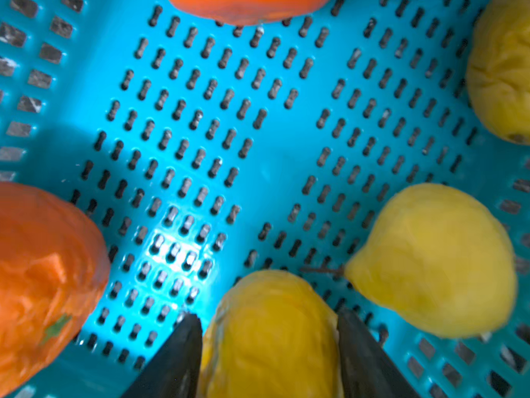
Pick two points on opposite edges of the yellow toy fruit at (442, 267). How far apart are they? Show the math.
Actual size ~ 4.7 cm
Edge pixels: (408, 321), (483, 205)
Apparent size = sqrt((483 - 408)**2 + (321 - 205)**2) = 138 px
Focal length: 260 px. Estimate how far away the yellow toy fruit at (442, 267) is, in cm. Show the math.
Depth = focal length * actual size / apparent size = 260 * 4.7 / 138 = 8.9 cm
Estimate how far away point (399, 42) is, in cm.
12.4
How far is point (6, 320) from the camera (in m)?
0.076
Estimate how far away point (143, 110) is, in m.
0.123
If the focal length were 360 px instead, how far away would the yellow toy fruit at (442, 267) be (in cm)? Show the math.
Depth = focal length * actual size / apparent size = 360 * 4.7 / 138 = 12.3 cm
